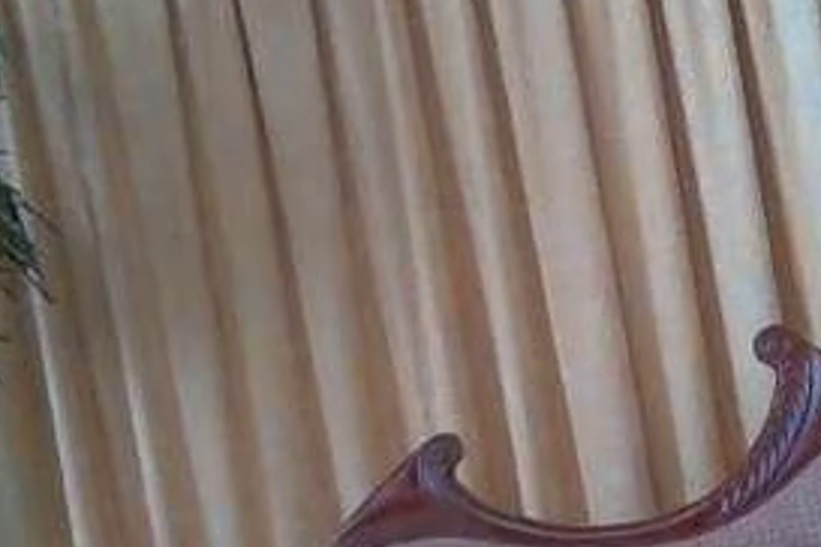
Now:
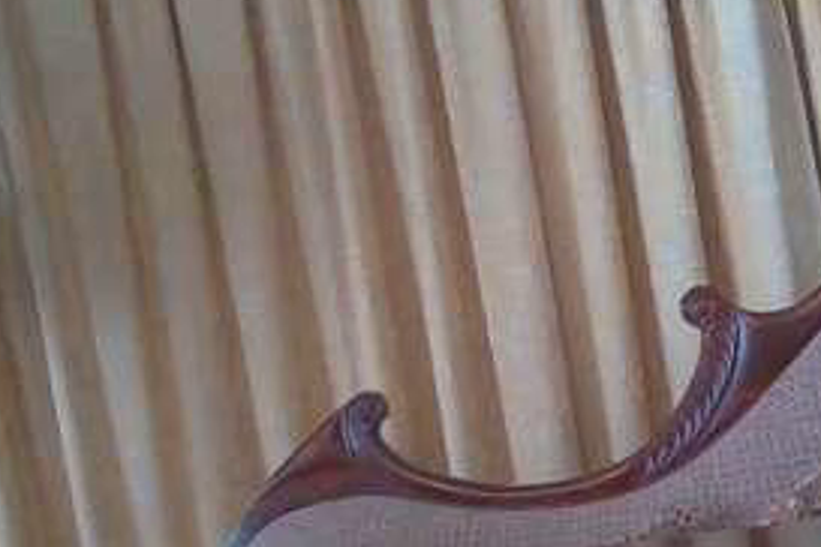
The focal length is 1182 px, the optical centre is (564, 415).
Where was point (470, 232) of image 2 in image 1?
[541, 270]
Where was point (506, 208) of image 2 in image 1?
[577, 246]
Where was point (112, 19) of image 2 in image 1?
[191, 68]
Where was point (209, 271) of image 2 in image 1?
[285, 313]
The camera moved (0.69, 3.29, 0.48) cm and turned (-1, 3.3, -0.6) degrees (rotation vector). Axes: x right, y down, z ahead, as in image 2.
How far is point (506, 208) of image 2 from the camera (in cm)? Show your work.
Match in image 1: (577, 246)
Lens distortion: small
Corrected for the turn = (577, 246) rotated by (1, -3.3, 0.6) degrees = (511, 225)
Parallax in y = 225 - 208 = 17 px
Pixels from centre = 225 - 415 = -190 px
Depth = (focal length * move down - pixels from centre * move ahead) / parallax = (1182 * 3.29 - (-190) * 0.48) / 17 = (3888.78 - (-91.2)) / 17 = 3979.98 / 17 = 234.1 cm
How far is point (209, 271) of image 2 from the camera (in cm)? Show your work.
Match in image 1: (285, 313)
Lens distortion: small
Corrected for the turn = (285, 313) rotated by (1, -3.3, 0.6) degrees = (213, 287)
Parallax in y = 287 - 271 = 16 px
Pixels from centre = 287 - 415 = -128 px
Depth = (focal length * move down - pixels from centre * move ahead) / parallax = (1182 * 3.29 - (-128) * 0.48) / 16 = (3888.78 - (-61.44)) / 16 = 3950.22 / 16 = 246.9 cm
